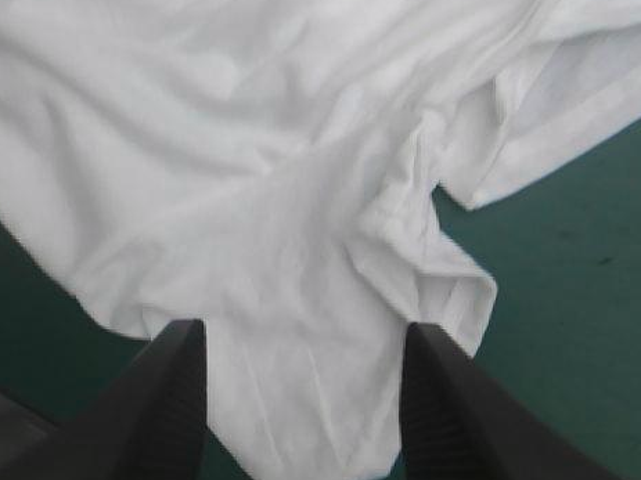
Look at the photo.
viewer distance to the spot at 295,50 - 30 cm.
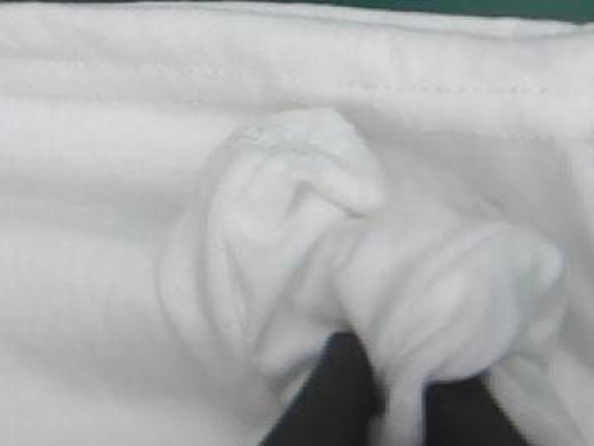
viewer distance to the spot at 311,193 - 13 cm.
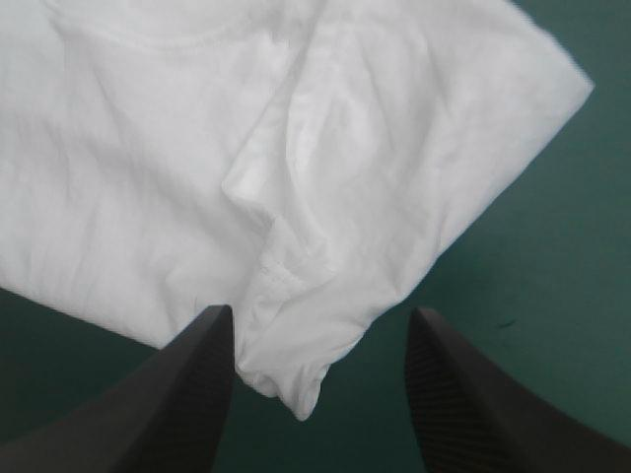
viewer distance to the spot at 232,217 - 24 cm.
